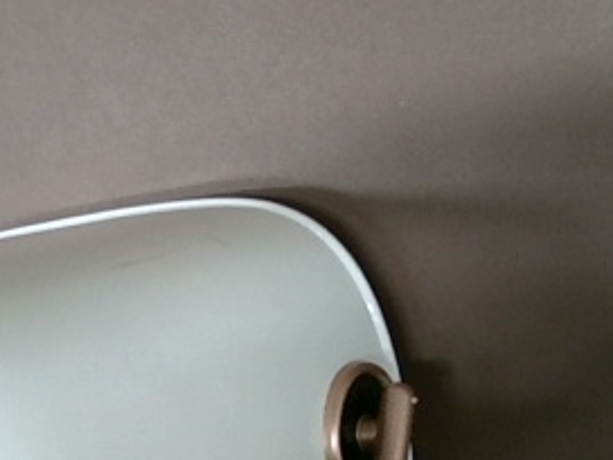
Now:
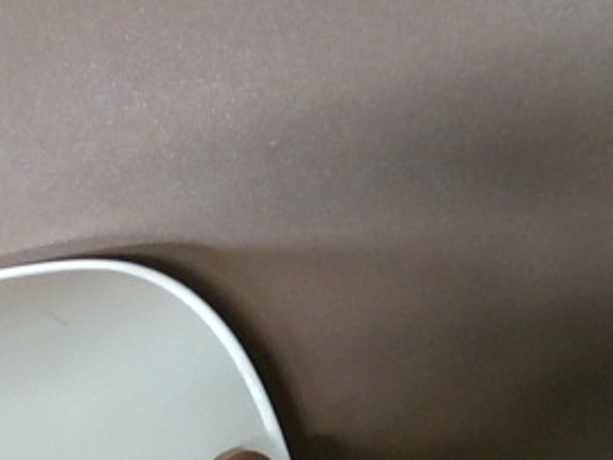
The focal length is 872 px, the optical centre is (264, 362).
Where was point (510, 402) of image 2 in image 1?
[594, 332]
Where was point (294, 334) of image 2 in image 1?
[407, 269]
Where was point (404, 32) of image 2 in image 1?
[525, 13]
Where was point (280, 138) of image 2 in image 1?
[409, 99]
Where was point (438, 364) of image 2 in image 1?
[533, 297]
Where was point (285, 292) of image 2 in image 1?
[401, 232]
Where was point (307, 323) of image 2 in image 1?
[419, 260]
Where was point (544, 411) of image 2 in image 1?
out of view
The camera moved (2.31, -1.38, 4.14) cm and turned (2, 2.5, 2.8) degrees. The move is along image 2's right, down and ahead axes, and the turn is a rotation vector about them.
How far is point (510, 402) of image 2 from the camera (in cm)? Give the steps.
Same point in image 1: (594, 332)
Lens distortion: small
Corrected for the turn = (594, 332) rotated by (-2, -2.5, -2.8) degrees = (550, 348)
Parallax in y = 348 − 402 = -54 px
Pixels from centre = 348 − 362 = -14 px
Depth = (focal length × move down − pixels from centre × move ahead) / parallax = (872 × (-1.38) − (-14) × 4.14) / (-54) = (-1203.36 − (-57.96)) / (-54) = -1145.4 / (-54) = 21.2 cm
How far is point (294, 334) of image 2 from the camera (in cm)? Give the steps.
Same point in image 1: (407, 269)
Lens distortion: small
Corrected for the turn = (407, 269) rotated by (-2, -2.5, -2.8) degrees = (364, 294)
Parallax in x = 364 − 294 = 70 px
Pixels from centre = 364 − 264 = 100 px
Depth = (focal length × move right − pixels from centre × move ahead) / parallax = (872 × 2.31 − 100 × 4.14) / 70 = (2014.32 − 414) / 70 = 1600.32 / 70 = 22.9 cm
